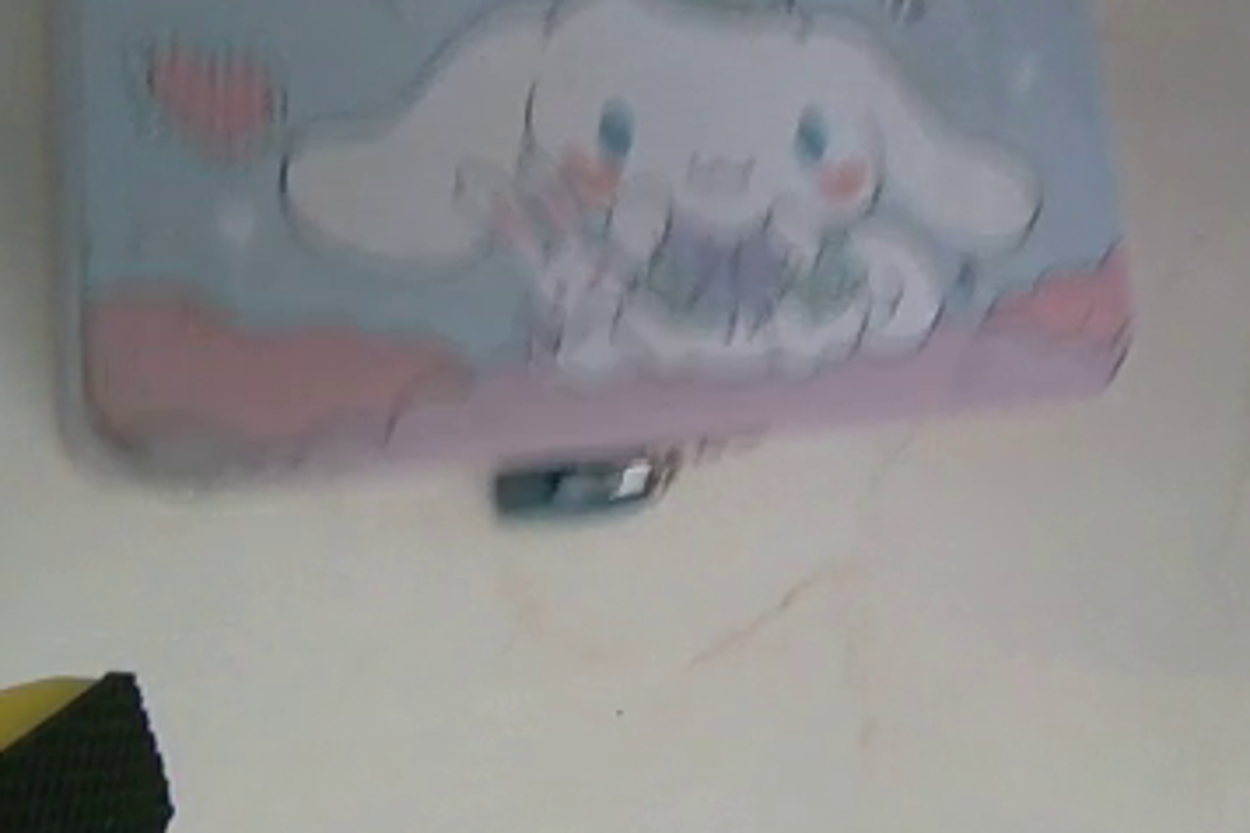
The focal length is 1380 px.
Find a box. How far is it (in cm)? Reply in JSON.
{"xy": [600, 64], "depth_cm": 20.7}
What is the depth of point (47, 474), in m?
0.22
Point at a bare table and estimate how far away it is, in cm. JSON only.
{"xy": [1227, 554], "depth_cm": 36.2}
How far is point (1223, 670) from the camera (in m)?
0.35
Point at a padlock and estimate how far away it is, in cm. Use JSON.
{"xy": [579, 491], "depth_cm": 26.7}
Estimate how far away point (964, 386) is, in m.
0.23
